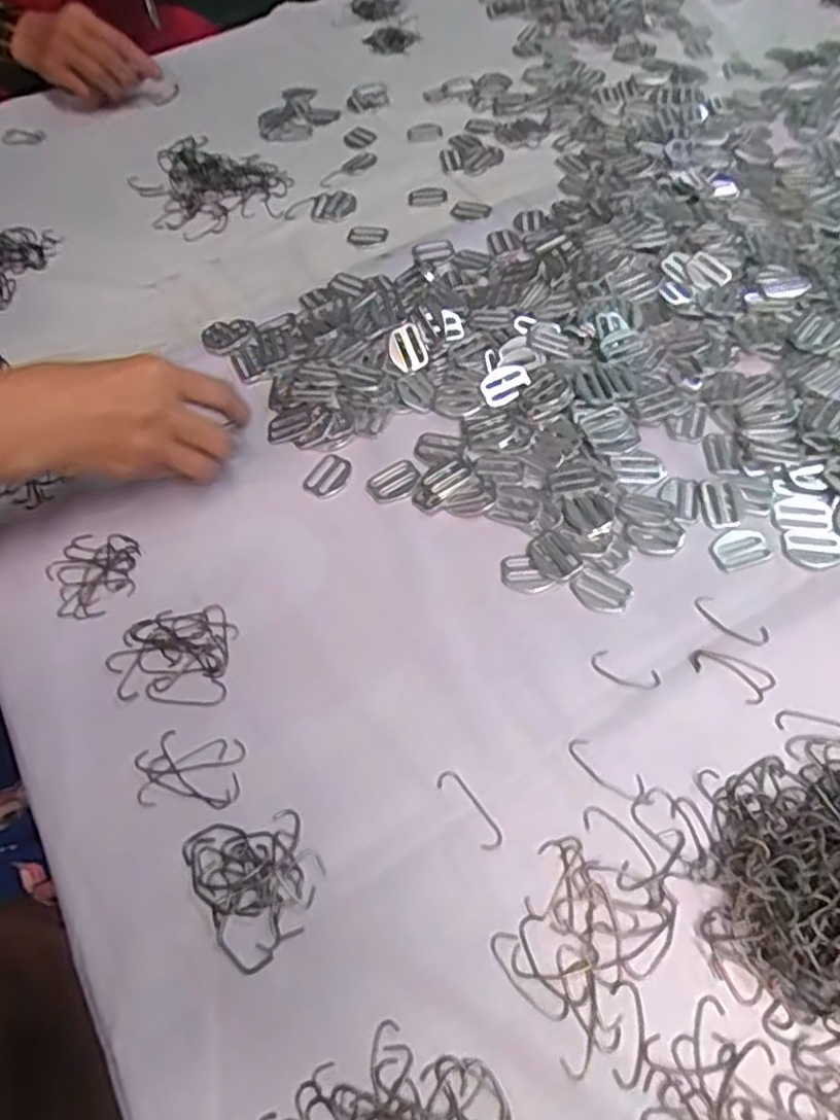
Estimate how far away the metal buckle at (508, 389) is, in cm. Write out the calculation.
Opposite edges: (483, 397), (526, 370)
True span ≈ 3.4 cm
Span in pixels = √((526 − 483)² + (397 − 370)²) = 51 px
Focal length ≈ 730 px
Distance = focal length × true span ÷ span in pixels = 730 × 3.4 ÷ 51 = 48.7 cm
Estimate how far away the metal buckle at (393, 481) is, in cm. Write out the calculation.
Opposite edges: (370, 496), (418, 470)
True span ≈ 3.3 cm
Span in pixels = √((418 − 370)² + (496 − 470)²) = 55 px
Distance = focal length × true span ÷ span in pixels = 730 × 3.3 ÷ 55 = 43.8 cm
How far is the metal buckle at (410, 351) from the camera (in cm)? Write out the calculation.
Opposite edges: (408, 322), (408, 373)
True span ≈ 3.5 cm
Span in pixels = 373 − 322 = 51 px
Distance = focal length × true span ÷ span in pixels = 730 × 3.5 ÷ 51 = 50.1 cm
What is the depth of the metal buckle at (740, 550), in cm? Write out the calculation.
Opposite edges: (712, 558), (766, 538)
True span ≈ 3.3 cm
Span in pixels = √((766 − 712)² + (558 − 538)²) = 58 px
Distance = focal length × true span ÷ span in pixels = 730 × 3.3 ÷ 58 = 41.5 cm
